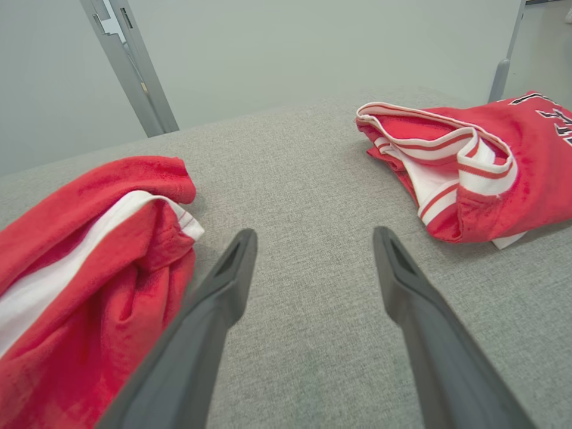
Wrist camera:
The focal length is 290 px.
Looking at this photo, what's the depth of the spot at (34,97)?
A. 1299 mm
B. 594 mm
B
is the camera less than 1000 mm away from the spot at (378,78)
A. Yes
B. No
A
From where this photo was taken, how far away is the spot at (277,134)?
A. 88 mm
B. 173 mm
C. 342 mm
C
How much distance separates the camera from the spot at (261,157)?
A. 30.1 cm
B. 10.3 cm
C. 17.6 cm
A
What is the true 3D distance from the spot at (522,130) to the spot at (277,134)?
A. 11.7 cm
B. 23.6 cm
B
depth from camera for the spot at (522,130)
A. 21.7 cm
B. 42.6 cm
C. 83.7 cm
A
